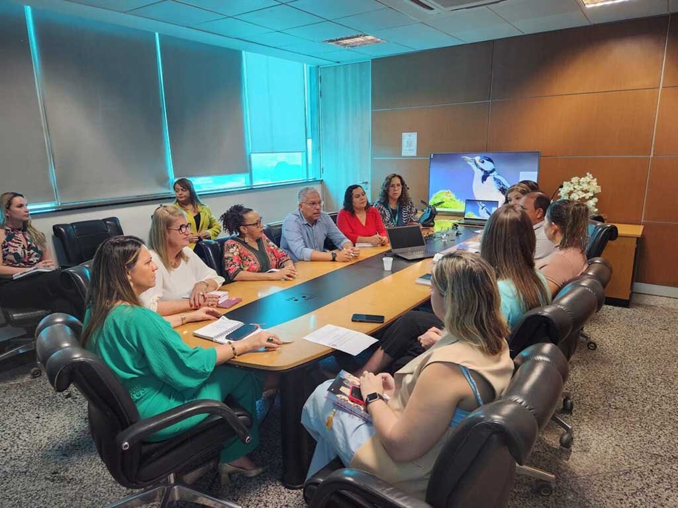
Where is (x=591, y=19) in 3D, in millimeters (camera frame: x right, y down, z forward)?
(2489, -2313, 4316)

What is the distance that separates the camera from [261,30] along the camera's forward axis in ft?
15.2

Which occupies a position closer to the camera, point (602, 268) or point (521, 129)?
point (602, 268)

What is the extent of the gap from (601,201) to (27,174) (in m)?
5.80

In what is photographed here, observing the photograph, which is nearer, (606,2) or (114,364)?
(114,364)

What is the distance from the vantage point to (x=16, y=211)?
137 inches

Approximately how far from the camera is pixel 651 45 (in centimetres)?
430

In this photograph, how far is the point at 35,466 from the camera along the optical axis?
225cm

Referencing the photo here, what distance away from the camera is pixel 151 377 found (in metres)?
1.66

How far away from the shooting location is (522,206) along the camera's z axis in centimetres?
331

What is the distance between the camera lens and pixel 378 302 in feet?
8.08

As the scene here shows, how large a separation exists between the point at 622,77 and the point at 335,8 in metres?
3.02

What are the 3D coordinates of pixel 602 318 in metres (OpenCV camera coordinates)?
(2.53, 0.62, 4.20)

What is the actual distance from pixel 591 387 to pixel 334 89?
215 inches

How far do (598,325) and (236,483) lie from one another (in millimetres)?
3470

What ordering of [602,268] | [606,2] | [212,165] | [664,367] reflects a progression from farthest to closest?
1. [212,165]
2. [606,2]
3. [664,367]
4. [602,268]

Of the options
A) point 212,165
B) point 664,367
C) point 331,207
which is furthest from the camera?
point 331,207

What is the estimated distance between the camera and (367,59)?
6.24m

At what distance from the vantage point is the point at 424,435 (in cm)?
122

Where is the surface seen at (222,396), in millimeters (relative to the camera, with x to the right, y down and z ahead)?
(-497, 607, 1863)

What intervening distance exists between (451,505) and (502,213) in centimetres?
141

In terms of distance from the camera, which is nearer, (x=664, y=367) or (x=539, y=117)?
(x=664, y=367)

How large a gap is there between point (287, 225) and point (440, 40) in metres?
3.14
